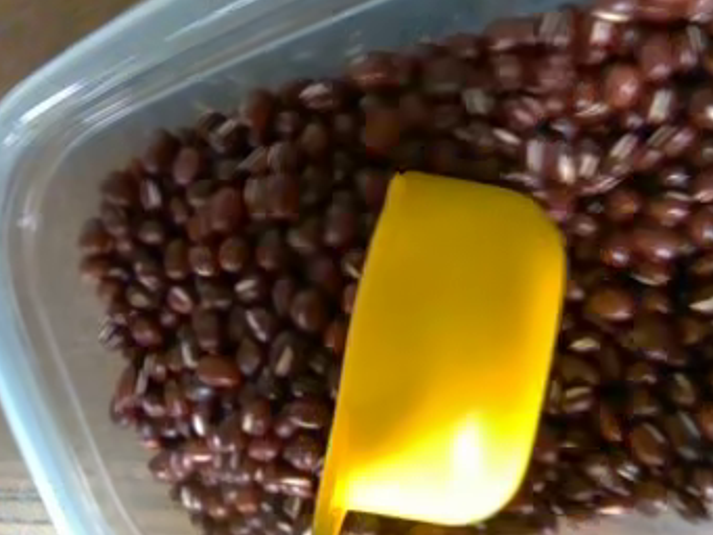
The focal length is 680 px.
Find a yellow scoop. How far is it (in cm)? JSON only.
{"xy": [450, 341], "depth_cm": 10.2}
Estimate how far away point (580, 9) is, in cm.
10.6
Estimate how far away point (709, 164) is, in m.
0.105
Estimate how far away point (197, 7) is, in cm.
16.8
